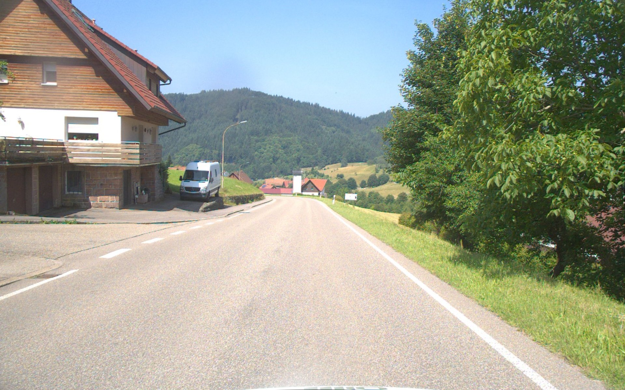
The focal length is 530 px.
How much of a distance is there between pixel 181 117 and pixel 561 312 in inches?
1328

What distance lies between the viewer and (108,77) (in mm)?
27445

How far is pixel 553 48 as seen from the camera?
868 centimetres

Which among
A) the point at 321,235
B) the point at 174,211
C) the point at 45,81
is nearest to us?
the point at 321,235

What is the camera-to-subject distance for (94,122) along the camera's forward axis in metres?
27.8

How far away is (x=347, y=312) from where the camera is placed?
6.60 metres

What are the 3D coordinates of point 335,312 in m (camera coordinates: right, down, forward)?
(0.23, 1.47, 6.73)

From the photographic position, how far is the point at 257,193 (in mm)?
70975

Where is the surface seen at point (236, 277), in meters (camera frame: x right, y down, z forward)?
(-1.42, 1.42, 9.19)

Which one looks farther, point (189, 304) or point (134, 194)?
point (134, 194)

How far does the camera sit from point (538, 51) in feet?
33.0

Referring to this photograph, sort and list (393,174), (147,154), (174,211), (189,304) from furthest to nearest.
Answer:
(147,154) → (174,211) → (393,174) → (189,304)

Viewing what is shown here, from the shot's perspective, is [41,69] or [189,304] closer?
[189,304]

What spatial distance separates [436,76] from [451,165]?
14.1 ft

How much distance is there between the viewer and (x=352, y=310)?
6676 millimetres

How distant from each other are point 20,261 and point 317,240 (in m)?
8.12

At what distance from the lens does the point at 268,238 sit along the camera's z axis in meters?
16.4

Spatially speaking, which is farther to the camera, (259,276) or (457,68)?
(457,68)

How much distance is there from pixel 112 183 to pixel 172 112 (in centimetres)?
732

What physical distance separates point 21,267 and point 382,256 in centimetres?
752

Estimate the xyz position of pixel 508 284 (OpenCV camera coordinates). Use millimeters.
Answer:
(3084, 1429, 8492)

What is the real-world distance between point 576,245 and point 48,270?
12.0 meters

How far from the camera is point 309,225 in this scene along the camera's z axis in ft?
75.6
